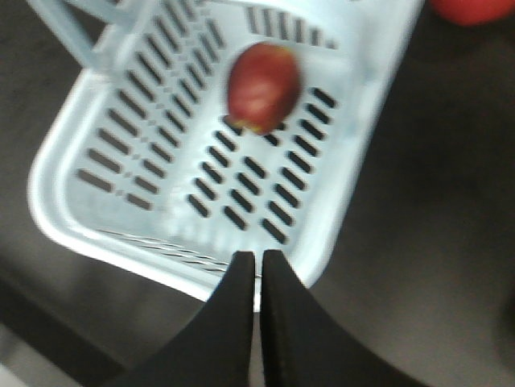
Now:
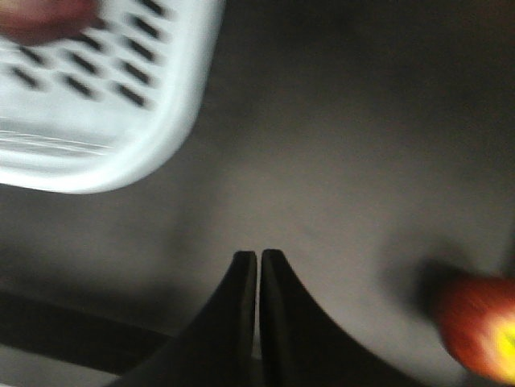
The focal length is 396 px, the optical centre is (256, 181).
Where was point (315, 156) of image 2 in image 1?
[433, 306]
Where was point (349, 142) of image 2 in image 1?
[470, 297]
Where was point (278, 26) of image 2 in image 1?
[400, 182]
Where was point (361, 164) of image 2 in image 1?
[483, 322]
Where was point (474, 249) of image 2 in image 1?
out of view
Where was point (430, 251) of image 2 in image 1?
out of view
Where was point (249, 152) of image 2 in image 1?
[365, 292]
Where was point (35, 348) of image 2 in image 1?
out of view
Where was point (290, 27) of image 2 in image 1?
[411, 184]
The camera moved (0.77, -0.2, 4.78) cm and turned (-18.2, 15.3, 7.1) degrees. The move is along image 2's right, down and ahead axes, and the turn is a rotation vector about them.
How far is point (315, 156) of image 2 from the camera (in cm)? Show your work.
In image 1: (433, 306)
Lens distortion: small
With the camera's turn undone = (433, 306) rotated by (18.2, -15.3, -7.1) degrees = (317, 158)
Disparity in x = 317 - 315 = 2 px, too small to triangulate
Depth ≈ 33.7 cm
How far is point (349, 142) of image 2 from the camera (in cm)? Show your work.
In image 1: (470, 297)
Lens distortion: small
With the camera's turn undone = (470, 297) rotated by (18.2, -15.3, -7.1) degrees = (347, 145)
Disparity in y = 145 - 142 = 3 px, too small to triangulate
Depth ≈ 33.9 cm
